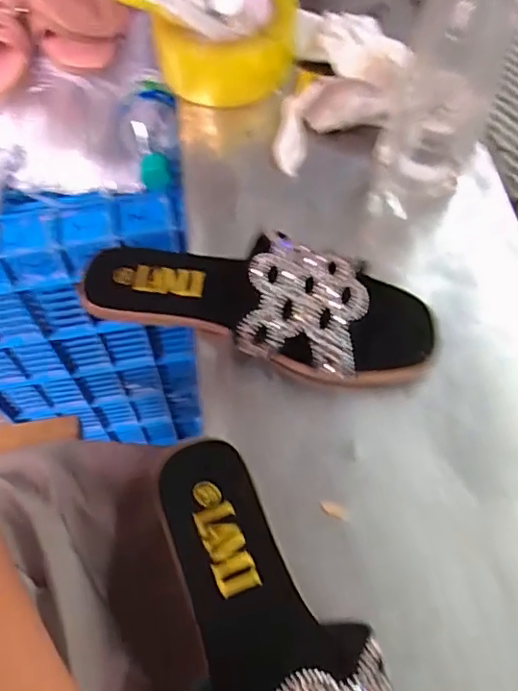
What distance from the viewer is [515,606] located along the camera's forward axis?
0.303 meters

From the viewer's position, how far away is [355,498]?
1.100ft

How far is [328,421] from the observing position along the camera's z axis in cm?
35.7

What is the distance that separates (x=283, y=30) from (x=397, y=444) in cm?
34.4

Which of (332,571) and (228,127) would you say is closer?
(332,571)

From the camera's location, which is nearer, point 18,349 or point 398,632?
point 398,632

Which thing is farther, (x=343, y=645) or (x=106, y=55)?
(x=106, y=55)

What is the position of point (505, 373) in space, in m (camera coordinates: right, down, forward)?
(0.156, 0.018, 0.364)

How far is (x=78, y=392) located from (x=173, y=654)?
1.788 ft

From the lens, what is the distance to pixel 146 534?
1.386 feet

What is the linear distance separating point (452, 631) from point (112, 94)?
604mm

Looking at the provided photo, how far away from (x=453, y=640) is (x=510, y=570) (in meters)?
0.050

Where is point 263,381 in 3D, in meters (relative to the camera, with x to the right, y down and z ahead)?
(0.003, 0.024, 0.373)

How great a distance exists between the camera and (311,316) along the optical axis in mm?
337

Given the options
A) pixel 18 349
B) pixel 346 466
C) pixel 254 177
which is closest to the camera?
pixel 346 466

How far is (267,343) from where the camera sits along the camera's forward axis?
0.336m

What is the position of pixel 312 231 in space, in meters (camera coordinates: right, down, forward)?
(0.043, -0.091, 0.452)

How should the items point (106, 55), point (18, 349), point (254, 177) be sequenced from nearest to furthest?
point (254, 177) → point (106, 55) → point (18, 349)

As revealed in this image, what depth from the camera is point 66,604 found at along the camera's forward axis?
364 millimetres

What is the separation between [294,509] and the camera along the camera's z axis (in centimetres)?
32.9

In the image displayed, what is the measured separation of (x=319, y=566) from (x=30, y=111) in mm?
539

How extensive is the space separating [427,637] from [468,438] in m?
0.116

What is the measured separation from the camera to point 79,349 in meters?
0.734
